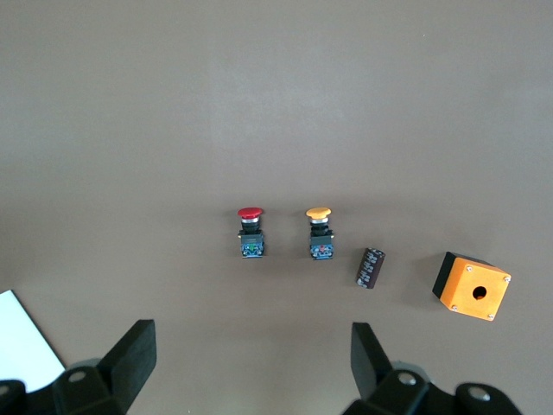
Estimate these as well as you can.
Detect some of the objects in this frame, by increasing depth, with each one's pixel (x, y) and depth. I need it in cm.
orange box: [476, 288]; 51.0 cm
yellow push button: [317, 213]; 51.9 cm
red push button: [245, 213]; 52.9 cm
black cylindrical capacitor: [372, 258]; 53.5 cm
white panel: [26, 356]; 57.1 cm

